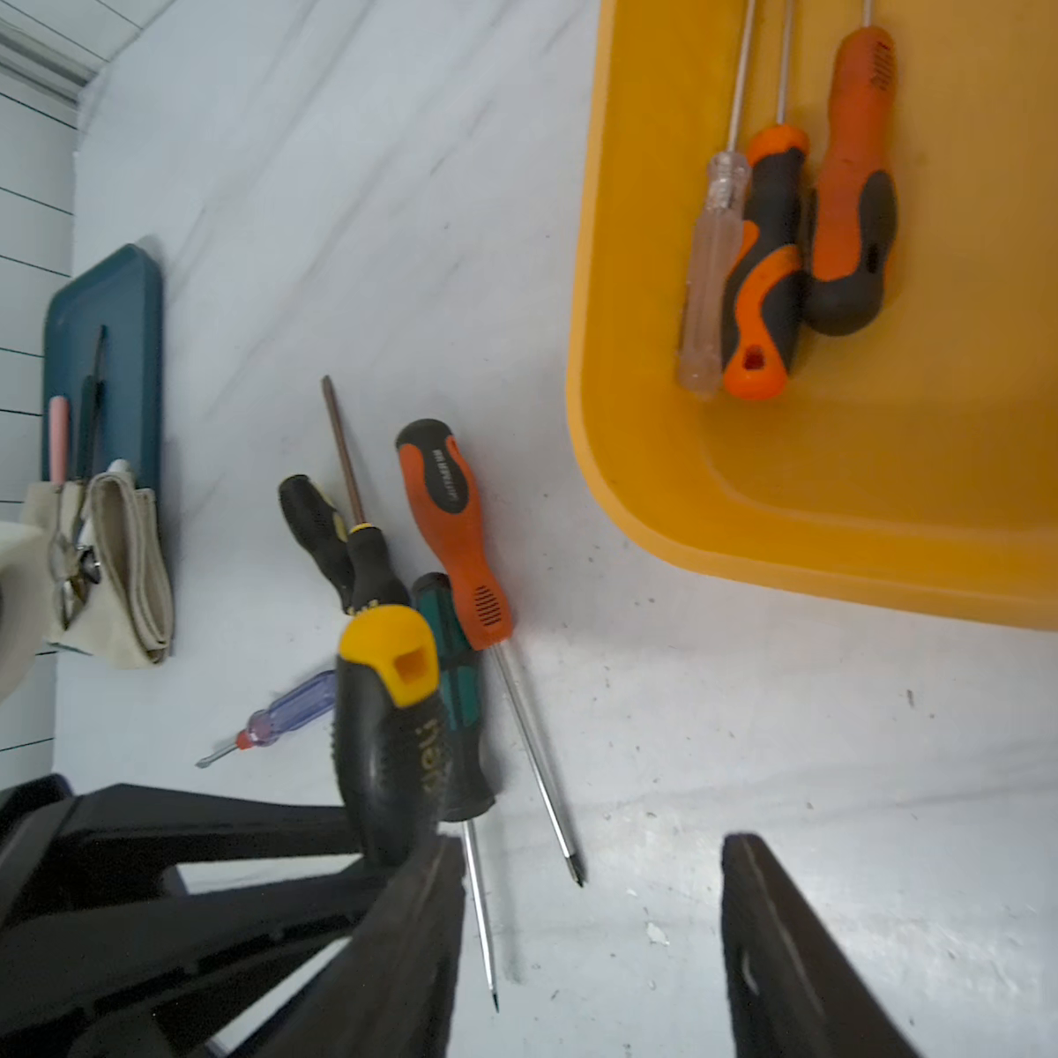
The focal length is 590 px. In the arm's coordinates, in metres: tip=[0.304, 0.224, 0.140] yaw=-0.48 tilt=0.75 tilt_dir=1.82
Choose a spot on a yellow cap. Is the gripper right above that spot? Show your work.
Yellow cap: at (382, 639)
Spot straight below the gripper: (792, 716)
Gap right in the image: about -0.060 m
Gap up in the image: about 0.030 m
Image right, in the arm's axes = (cos(yaw), sin(yaw)) = (cos(-0.48), sin(-0.48)) = (0.887, -0.462)
Image up, in the arm's axes = (-sin(yaw), cos(yaw)) = (0.462, 0.887)
Move = gap right * image right + gap up * image up = -0.060 * (0.887, -0.462) + 0.030 * (0.462, 0.887) = (-0.039, 0.054) m
New position = tip + move = (0.304, 0.224) + (-0.039, 0.054) = (0.265, 0.278) m
Length of the move = sqrt((-0.039)^2 + 0.054^2) = 0.067 m
Lined up (within 0.02 m)? 0.067 >= 0.02, so no
